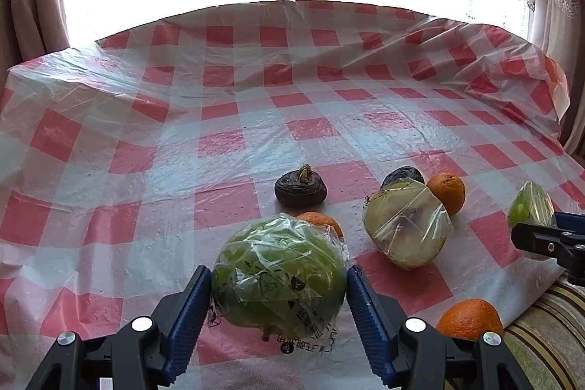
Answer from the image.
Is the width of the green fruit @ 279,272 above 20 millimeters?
Yes
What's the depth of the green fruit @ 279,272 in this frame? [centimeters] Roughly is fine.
I'd say 9 centimeters.
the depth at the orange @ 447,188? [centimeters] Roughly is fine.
Estimated at 19 centimeters.
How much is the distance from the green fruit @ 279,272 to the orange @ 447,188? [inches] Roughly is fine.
approx 7 inches
